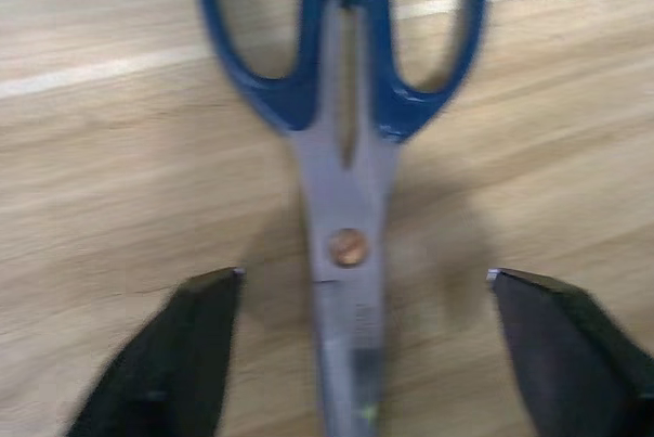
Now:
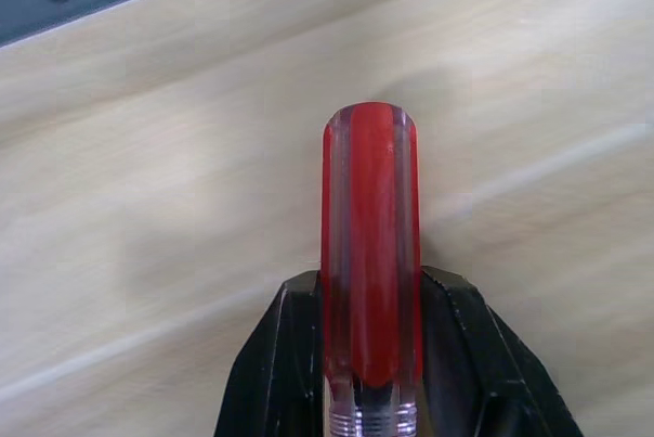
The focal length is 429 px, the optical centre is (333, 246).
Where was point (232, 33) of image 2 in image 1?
out of view
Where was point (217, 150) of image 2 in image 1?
out of view
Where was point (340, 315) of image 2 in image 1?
moved
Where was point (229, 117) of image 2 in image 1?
out of view
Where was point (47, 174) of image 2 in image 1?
out of view
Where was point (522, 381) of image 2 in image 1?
on the gripper
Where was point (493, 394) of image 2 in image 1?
on the gripper
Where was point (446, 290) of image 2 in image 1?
on the gripper
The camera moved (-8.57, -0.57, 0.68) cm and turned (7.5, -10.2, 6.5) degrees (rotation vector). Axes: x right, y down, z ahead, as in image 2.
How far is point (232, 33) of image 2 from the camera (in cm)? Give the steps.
Same point in image 1: out of view, so can't triangulate
Depth ≈ 12.9 cm
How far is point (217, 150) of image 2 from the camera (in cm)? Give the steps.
Same point in image 1: out of view, so can't triangulate
Depth ≈ 12.1 cm
